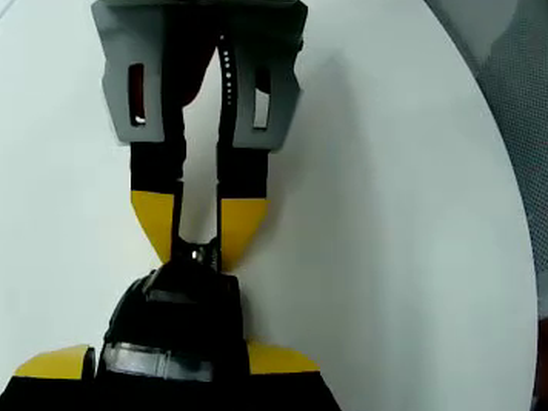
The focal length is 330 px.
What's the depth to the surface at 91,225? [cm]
Around 17.5 cm.

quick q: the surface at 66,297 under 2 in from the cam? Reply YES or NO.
NO

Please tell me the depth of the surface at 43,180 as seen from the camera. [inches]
Roughly 7.1 in from the viewpoint.

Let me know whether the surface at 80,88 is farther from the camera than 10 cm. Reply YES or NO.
YES

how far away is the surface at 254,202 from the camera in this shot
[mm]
It's roughly 147 mm from the lens.

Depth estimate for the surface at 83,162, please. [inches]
I'd estimate 7.5 in.

